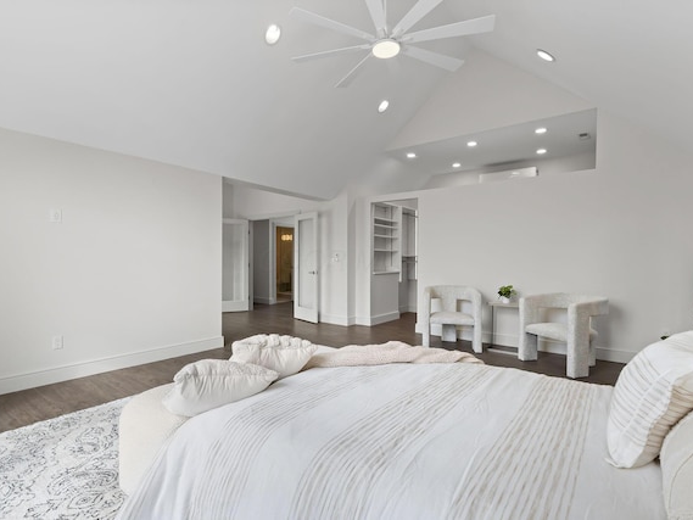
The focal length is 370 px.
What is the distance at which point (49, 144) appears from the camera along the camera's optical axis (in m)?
3.37

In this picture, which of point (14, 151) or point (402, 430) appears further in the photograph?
point (14, 151)

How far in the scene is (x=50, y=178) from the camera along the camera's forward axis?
11.1 ft

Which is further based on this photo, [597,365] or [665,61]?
[597,365]

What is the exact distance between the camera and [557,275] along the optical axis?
4801 millimetres

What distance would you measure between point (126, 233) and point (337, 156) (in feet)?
10.3

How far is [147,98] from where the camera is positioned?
133 inches

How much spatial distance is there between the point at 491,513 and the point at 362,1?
4442 millimetres

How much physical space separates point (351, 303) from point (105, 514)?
5.10 meters

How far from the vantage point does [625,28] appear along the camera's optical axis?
2541 millimetres

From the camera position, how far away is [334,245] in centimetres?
670

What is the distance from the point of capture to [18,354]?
323cm

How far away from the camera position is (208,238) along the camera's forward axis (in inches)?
188

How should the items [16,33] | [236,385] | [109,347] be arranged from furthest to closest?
[109,347]
[16,33]
[236,385]

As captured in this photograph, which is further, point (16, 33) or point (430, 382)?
point (16, 33)

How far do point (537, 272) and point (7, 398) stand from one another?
226 inches

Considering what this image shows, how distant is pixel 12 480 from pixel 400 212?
6437mm

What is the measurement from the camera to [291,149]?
4991 mm

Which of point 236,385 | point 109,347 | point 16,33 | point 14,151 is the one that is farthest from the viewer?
point 109,347

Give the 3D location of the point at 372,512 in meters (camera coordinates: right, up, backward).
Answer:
(0.07, -0.67, -0.98)

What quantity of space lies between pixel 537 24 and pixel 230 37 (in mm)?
2706

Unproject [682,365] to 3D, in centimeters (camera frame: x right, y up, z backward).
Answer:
(95, -30, -108)

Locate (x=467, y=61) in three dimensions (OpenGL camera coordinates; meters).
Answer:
(1.76, 2.90, -5.47)
